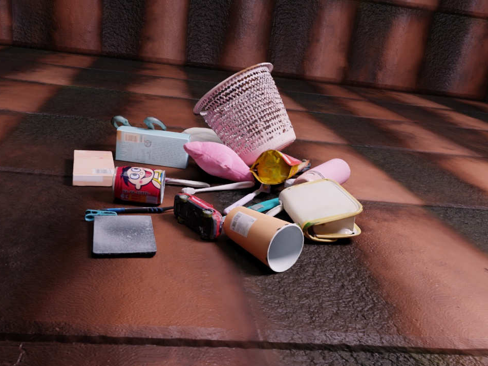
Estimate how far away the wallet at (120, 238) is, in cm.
75.6
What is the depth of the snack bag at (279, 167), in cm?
106.9
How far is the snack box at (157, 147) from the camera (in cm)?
112.1
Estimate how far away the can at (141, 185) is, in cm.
89.7
